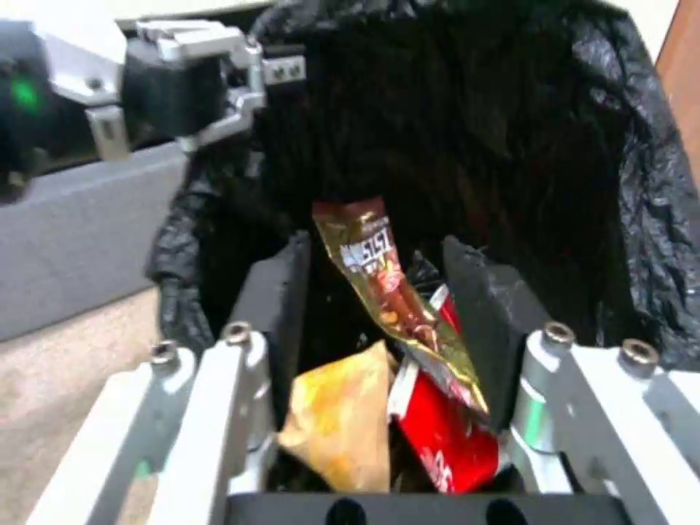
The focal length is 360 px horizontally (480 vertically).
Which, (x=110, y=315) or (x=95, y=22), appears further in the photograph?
(x=110, y=315)

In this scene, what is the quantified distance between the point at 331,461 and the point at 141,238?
1.780ft

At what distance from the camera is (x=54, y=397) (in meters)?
0.51

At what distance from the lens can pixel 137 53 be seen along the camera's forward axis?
16.3 cm

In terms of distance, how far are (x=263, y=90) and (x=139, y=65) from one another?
63 mm

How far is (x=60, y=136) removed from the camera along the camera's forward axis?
16.1 cm

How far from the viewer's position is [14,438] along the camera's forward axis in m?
0.47

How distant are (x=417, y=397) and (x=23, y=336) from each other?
26.90 inches

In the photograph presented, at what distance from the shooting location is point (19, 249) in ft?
1.74

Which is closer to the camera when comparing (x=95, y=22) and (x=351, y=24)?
(x=95, y=22)

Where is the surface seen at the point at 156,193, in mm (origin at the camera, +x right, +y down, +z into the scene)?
(-325, -88, 591)

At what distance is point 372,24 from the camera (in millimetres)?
224

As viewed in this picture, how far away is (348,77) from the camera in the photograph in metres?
0.25

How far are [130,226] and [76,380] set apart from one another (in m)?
0.19

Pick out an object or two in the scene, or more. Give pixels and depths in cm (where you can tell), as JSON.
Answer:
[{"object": "gold-brown snack wrapper", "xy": [386, 293]}, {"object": "red-and-white packet", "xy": [445, 432], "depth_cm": 22.9}]

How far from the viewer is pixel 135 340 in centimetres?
57.9

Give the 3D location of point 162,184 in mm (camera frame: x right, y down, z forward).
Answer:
(-315, -99, 590)

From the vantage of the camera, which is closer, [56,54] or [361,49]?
[56,54]
